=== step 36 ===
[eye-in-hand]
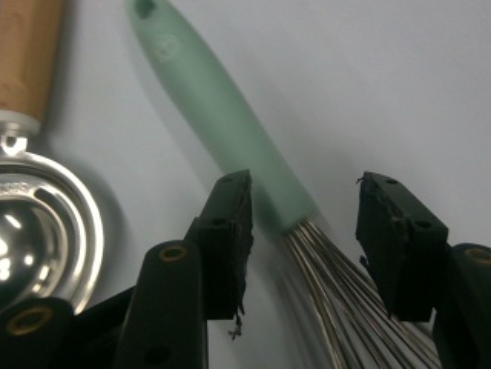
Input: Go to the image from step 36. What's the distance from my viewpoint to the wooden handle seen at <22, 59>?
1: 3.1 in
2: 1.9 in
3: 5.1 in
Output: 3
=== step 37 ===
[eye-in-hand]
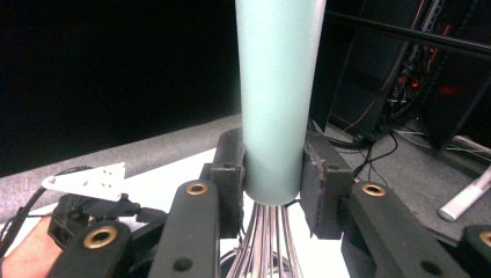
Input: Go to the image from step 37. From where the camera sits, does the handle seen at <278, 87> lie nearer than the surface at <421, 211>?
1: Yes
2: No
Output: 1
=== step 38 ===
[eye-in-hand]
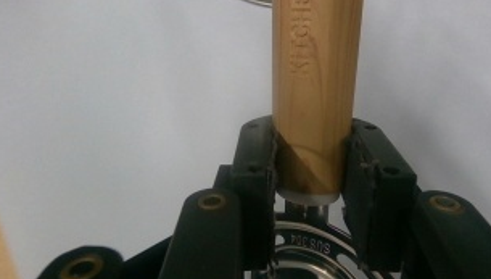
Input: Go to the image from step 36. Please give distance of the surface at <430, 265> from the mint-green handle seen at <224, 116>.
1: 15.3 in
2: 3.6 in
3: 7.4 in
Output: 2
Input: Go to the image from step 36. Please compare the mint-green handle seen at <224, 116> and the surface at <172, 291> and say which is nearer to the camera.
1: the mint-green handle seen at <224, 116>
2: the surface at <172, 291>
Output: 2
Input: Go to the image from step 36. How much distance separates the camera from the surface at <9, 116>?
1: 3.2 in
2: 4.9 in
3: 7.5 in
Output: 2
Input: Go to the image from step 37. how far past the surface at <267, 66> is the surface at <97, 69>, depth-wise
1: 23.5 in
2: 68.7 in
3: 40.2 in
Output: 3
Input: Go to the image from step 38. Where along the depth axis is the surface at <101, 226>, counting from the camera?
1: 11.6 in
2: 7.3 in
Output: 2
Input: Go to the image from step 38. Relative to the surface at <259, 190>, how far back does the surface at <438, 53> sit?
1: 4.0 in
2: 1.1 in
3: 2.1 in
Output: 1
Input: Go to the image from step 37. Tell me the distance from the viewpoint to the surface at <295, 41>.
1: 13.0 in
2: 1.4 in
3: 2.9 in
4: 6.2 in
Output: 3
